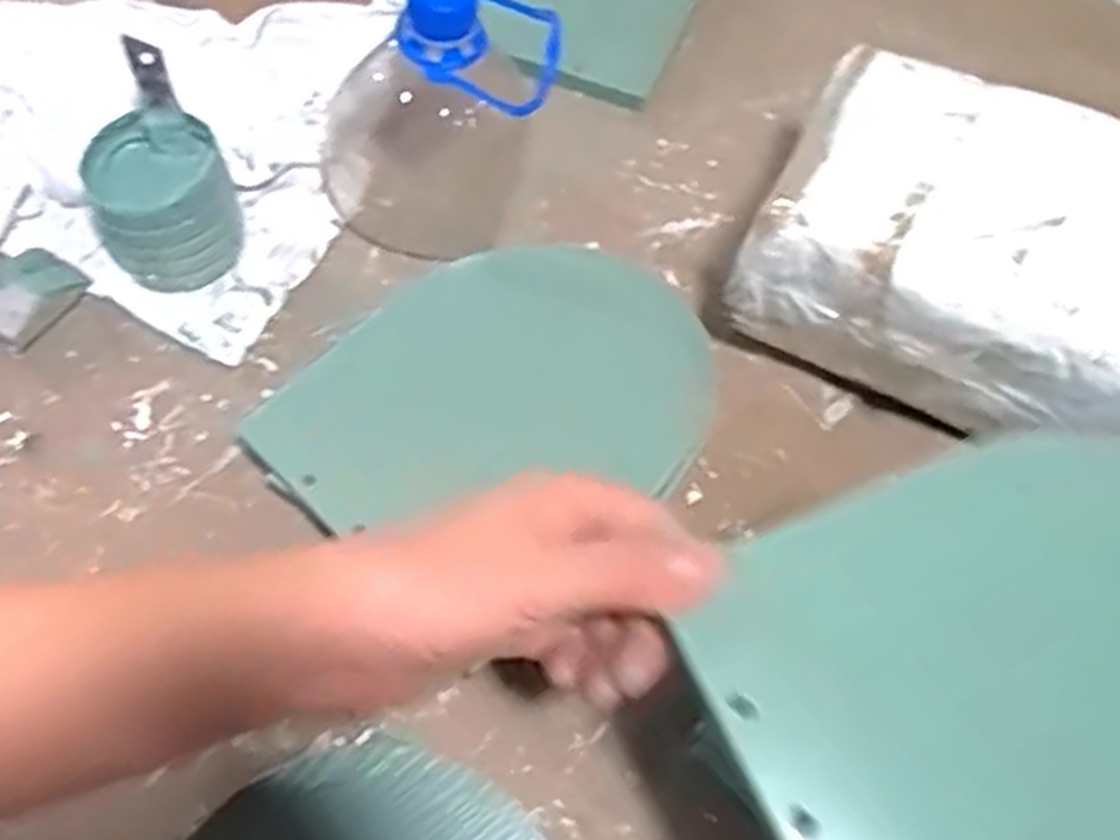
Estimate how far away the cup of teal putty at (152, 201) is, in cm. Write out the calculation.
Opposite edges: (161, 109), (161, 294)
Actual size ≈ 8.9 cm
Size in the image = 294 - 109 = 185 px
Focal length ≈ 1030 px
Depth = focal length × actual size / size in the image = 1030 × 8.9 / 185 = 49.6 cm
